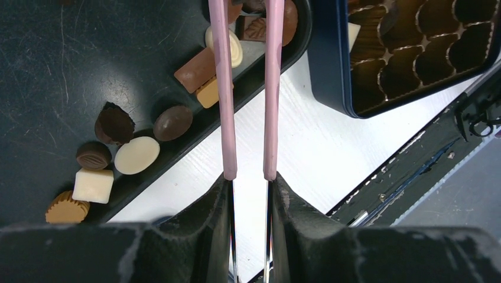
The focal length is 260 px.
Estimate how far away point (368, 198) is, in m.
0.369
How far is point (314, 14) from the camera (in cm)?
21.2
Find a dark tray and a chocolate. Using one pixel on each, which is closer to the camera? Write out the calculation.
Dark tray: at (93, 52), depth ≈ 19.0 cm
Chocolate: at (172, 123), depth ≈ 21.2 cm
Comparison: 19.0 < 21.2
Closer to the camera: dark tray
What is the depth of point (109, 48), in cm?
19.2
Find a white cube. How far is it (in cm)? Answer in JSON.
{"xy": [93, 181], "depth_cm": 20.9}
